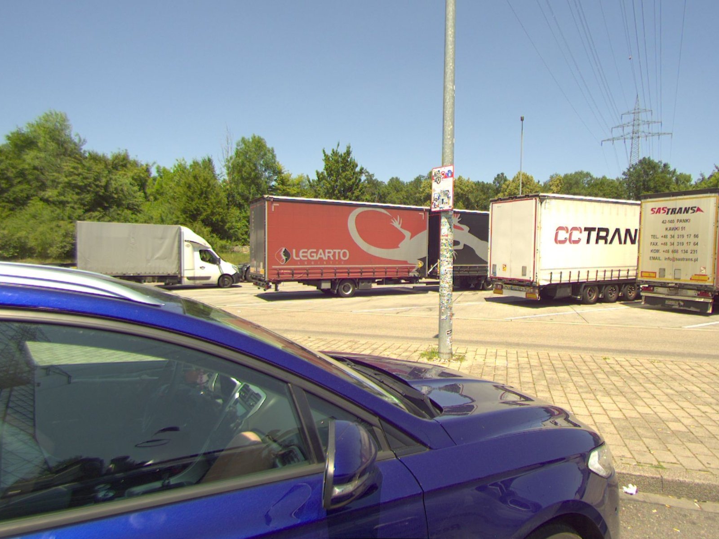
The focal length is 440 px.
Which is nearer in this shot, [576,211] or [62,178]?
[576,211]

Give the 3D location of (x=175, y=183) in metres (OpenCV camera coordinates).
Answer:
(-17.19, -7.79, 42.69)

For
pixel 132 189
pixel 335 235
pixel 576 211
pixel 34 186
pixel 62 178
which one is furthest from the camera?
pixel 34 186

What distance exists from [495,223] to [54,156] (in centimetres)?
4327

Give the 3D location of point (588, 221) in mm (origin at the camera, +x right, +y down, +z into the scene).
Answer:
(8905, -1786, 16659)

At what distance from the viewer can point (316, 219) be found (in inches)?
727

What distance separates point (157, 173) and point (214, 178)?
5893 millimetres

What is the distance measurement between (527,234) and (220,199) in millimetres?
29773

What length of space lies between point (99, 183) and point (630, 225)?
38.7 metres

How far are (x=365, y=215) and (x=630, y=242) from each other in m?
11.3

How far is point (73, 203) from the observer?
37.1 m

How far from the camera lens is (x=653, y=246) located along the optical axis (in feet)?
49.8

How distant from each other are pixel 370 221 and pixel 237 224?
24.5 metres

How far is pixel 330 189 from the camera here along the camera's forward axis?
4420 centimetres

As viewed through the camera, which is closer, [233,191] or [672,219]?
[672,219]

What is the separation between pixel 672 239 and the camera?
1461 cm

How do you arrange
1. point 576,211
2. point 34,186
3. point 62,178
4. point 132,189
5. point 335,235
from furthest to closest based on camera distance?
point 34,186 > point 132,189 > point 62,178 > point 335,235 > point 576,211

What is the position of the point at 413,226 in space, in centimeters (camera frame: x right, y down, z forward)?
(256, -195, 2062)

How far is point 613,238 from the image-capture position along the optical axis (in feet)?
57.2

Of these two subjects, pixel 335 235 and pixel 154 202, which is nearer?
pixel 335 235

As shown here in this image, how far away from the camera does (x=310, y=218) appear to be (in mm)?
18339

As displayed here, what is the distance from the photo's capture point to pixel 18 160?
4673cm

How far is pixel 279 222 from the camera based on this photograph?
1778cm
